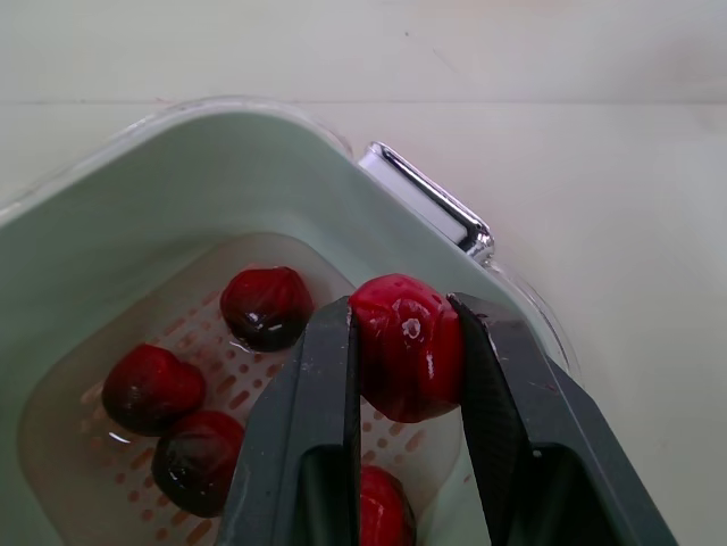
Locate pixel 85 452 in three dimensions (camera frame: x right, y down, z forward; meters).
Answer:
(-0.096, 0.061, 0.153)

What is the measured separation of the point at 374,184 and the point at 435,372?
7.1 centimetres

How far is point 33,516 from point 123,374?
2.05 inches

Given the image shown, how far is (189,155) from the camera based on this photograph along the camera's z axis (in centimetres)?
13.9

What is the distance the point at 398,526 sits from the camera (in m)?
0.131

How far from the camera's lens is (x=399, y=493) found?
14.0 cm

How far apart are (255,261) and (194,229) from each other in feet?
0.087

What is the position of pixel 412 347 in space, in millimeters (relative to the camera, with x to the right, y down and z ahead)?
(9, 13, 81)

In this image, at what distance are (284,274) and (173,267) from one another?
4.4 centimetres

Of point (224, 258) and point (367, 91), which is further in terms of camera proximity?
point (367, 91)

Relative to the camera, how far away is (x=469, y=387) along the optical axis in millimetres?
80

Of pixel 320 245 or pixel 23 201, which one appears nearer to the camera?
pixel 23 201

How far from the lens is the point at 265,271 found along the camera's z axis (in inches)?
6.50

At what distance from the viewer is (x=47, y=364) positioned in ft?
0.517

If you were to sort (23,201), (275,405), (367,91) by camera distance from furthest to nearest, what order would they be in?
(367,91) → (23,201) → (275,405)

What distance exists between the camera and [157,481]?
5.37 inches

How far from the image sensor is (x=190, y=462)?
13.4 centimetres

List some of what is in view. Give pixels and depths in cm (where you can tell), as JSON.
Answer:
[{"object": "cherry", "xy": [406, 364], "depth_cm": 8.2}, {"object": "colander", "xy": [136, 228]}]
